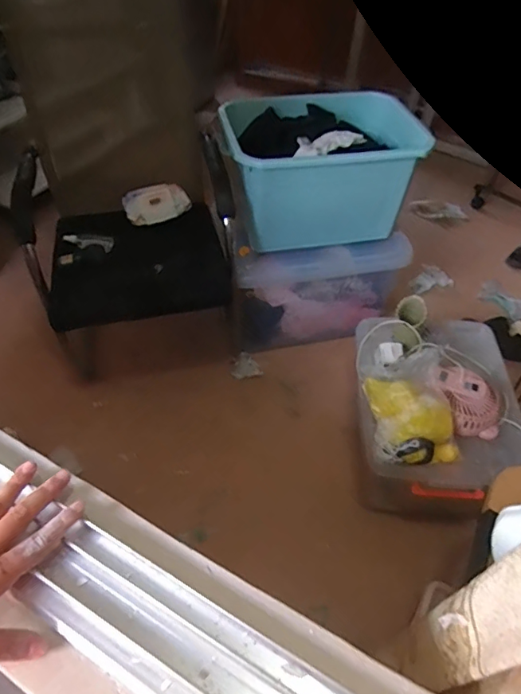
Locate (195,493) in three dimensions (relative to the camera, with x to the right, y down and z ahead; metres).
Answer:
(-0.181, 0.410, 1.351)

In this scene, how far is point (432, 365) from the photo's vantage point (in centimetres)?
111.6

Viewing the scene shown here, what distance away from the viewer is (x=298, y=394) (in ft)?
5.336

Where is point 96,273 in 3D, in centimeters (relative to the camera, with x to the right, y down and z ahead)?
(-45.7, -20.6, 135.2)

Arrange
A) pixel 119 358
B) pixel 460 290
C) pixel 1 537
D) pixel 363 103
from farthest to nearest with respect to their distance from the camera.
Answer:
1. pixel 460 290
2. pixel 119 358
3. pixel 363 103
4. pixel 1 537

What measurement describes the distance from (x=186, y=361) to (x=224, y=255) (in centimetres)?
51.5

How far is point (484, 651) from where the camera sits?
1.119 feet

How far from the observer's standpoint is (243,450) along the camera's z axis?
1484 mm

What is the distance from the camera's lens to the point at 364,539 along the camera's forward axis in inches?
52.46

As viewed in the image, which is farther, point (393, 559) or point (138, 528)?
point (393, 559)

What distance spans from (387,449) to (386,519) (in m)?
0.350

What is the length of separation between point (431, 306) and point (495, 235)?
664mm

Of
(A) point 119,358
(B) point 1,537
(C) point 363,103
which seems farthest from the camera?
(A) point 119,358

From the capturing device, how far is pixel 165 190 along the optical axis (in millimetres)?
1502

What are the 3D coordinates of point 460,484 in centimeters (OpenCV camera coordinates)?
(46.6, 32.1, 113.2)

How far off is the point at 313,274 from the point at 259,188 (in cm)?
34.2

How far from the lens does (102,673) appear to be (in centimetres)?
36.1

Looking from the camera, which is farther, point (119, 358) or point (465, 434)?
point (119, 358)

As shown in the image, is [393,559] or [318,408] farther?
[318,408]

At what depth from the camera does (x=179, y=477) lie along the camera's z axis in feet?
4.520

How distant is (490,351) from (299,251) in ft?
2.037

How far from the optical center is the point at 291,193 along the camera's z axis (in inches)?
52.73

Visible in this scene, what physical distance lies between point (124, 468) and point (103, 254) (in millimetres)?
624
